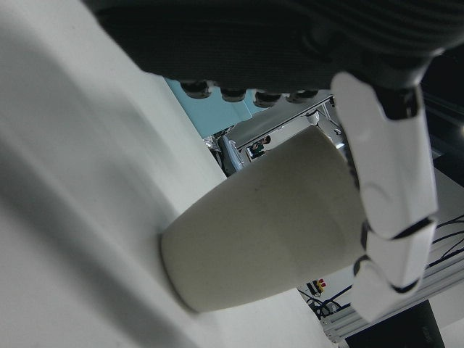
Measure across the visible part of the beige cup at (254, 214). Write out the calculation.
Real size ≈ 6.5 cm
Edge pixels: (231, 176), (297, 285)
Size in pixels = √((297 − 231)² + (285 − 176)²) = 127 px
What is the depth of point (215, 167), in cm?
51.6
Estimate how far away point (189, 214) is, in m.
0.18
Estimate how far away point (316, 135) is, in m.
0.17
